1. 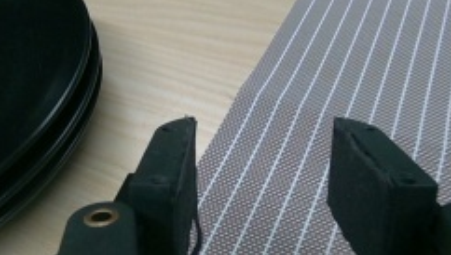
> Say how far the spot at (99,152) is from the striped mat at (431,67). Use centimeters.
20.3
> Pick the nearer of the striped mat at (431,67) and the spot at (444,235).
spot at (444,235)
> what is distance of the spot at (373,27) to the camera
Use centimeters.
27.3
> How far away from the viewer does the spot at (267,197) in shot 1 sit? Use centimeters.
20.0
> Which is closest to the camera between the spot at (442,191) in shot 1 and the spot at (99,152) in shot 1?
spot at (442,191) in shot 1
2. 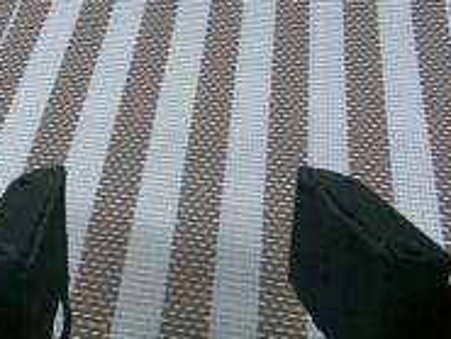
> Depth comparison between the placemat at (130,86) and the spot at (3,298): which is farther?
placemat at (130,86)
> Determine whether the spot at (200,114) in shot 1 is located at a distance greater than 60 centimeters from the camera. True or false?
False.
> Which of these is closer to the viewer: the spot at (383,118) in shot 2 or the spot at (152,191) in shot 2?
spot at (152,191) in shot 2
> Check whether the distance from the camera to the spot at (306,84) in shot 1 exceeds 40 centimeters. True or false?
False.
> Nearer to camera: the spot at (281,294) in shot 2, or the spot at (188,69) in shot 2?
spot at (281,294) in shot 2
